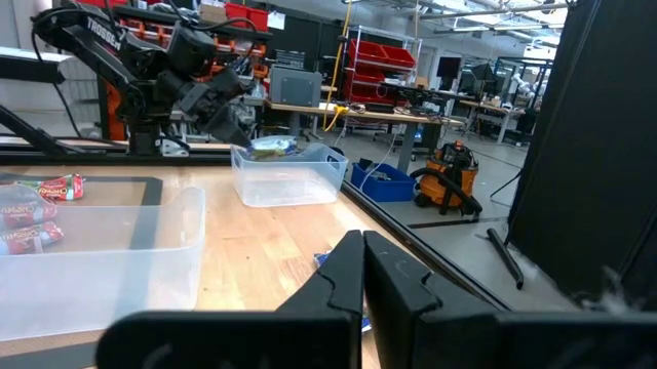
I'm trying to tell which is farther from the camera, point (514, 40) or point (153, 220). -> Point (514, 40).
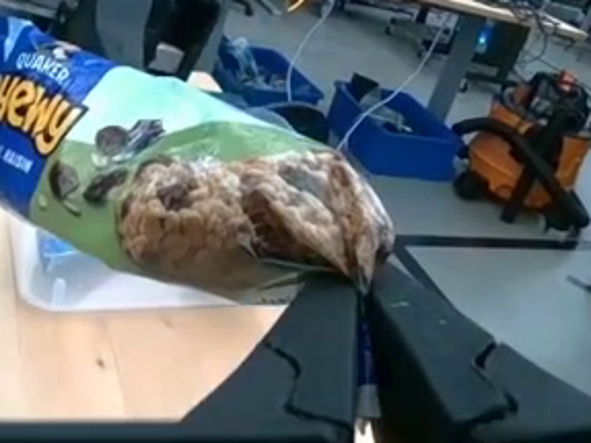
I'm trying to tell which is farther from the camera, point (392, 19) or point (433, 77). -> Point (392, 19).
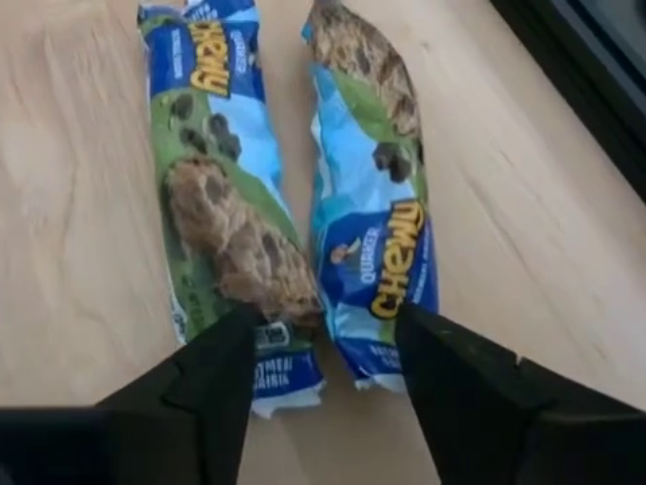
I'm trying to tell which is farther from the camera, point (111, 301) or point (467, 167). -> Point (467, 167).
